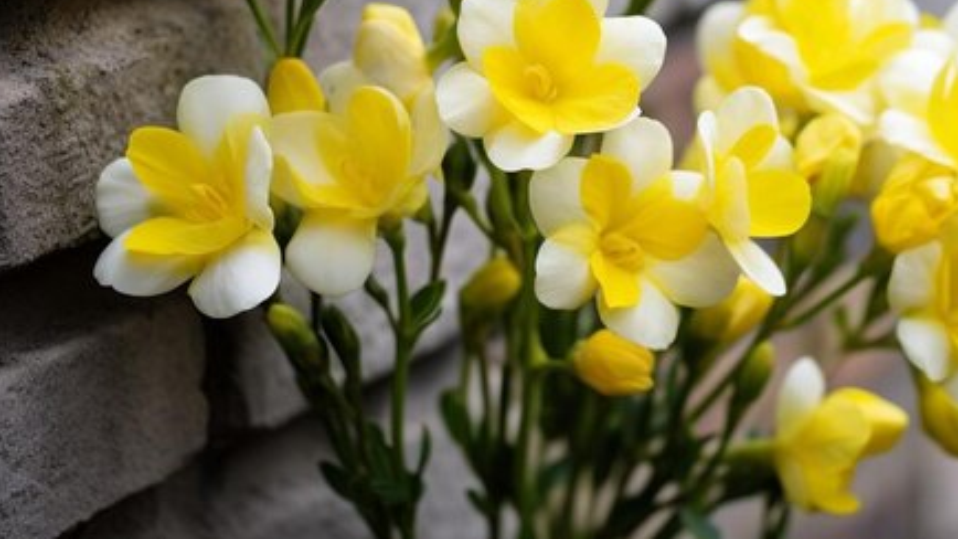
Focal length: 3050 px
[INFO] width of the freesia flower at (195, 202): 2 in
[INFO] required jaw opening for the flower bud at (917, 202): 1 in
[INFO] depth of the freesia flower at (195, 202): 29 in
